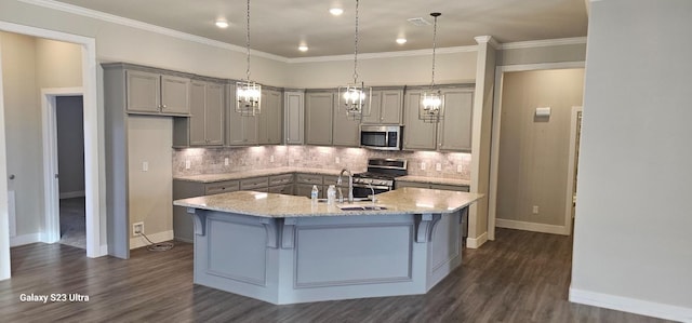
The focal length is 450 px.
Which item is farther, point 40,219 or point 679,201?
point 40,219

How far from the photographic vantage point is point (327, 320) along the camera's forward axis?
153 inches

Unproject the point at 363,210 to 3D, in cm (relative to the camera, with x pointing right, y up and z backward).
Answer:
(16, -44, -407)

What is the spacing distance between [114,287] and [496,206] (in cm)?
608

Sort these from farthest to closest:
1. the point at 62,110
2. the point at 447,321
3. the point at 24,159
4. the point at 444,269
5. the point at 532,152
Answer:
the point at 62,110, the point at 532,152, the point at 24,159, the point at 444,269, the point at 447,321

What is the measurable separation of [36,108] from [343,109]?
4.51 metres

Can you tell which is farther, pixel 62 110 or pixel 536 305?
pixel 62 110

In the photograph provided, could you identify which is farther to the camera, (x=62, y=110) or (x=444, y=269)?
(x=62, y=110)

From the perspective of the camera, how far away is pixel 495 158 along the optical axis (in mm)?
6895

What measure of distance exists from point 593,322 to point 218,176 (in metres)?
5.09

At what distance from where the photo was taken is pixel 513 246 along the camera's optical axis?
6602 millimetres

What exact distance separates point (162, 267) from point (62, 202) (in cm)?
598

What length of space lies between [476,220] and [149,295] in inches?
170

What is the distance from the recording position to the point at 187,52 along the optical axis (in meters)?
6.68

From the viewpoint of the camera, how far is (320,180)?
7.75 metres

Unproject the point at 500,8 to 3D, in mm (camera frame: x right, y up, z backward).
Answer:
(1648, 1643, -4844)

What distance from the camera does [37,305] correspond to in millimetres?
4102

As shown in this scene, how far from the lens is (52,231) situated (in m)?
6.27

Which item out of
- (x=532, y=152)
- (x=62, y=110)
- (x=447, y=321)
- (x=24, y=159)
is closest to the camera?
(x=447, y=321)

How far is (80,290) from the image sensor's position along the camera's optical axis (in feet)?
14.7

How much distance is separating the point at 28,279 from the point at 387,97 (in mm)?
5297

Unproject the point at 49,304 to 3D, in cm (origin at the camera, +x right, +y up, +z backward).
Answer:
(-271, -130, -413)

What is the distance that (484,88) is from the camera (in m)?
6.35
